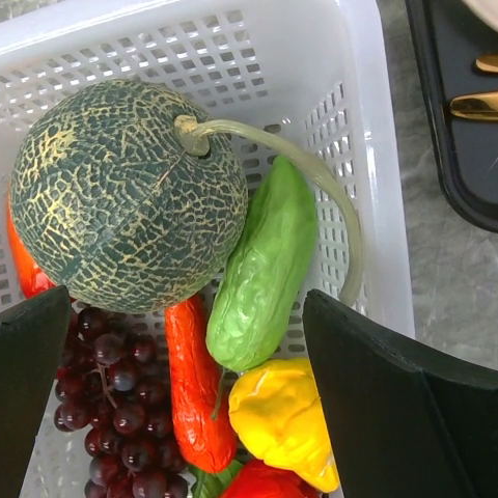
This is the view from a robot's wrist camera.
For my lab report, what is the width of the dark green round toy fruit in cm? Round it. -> 11 centimetres
